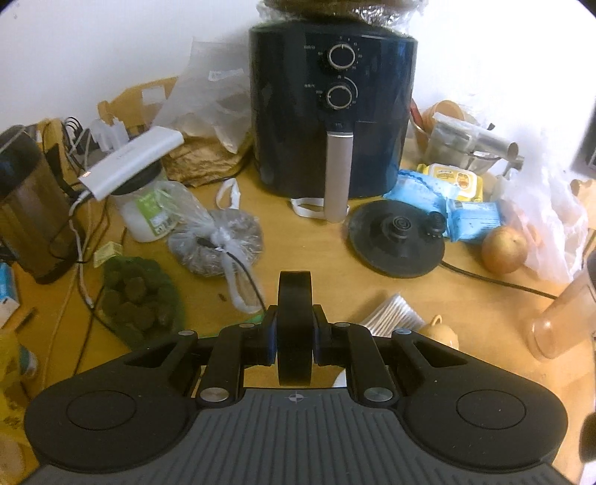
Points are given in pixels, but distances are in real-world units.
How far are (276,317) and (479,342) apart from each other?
0.319 metres

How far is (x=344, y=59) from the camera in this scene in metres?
0.266

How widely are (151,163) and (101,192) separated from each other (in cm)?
8.7

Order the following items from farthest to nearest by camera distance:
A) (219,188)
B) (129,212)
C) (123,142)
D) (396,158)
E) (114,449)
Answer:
(123,142) > (219,188) > (396,158) > (129,212) > (114,449)

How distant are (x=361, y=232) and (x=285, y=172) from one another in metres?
0.150

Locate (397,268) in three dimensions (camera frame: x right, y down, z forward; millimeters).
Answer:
(137, 25, 355)

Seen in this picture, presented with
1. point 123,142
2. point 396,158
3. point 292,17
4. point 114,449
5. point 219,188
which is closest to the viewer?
point 114,449

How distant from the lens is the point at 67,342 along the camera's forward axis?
11.25 inches

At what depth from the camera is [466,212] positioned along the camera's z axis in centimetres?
38.7

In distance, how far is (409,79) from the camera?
31.3 centimetres

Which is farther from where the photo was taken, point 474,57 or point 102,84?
point 102,84

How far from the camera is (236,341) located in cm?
8.8

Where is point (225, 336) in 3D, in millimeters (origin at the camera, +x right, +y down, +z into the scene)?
(-25, 30, 91)

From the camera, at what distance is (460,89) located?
0.544 meters

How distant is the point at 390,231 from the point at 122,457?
392 mm

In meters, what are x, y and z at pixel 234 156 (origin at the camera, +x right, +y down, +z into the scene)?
(-0.122, -0.187, 0.528)

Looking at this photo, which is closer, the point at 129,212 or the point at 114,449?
the point at 114,449

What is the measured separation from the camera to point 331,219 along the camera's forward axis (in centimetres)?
38.7

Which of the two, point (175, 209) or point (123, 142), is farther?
point (123, 142)

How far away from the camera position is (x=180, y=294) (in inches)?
13.58

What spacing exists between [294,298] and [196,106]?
47.0cm

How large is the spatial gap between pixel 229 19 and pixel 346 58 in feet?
1.555

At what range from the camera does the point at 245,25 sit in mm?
513
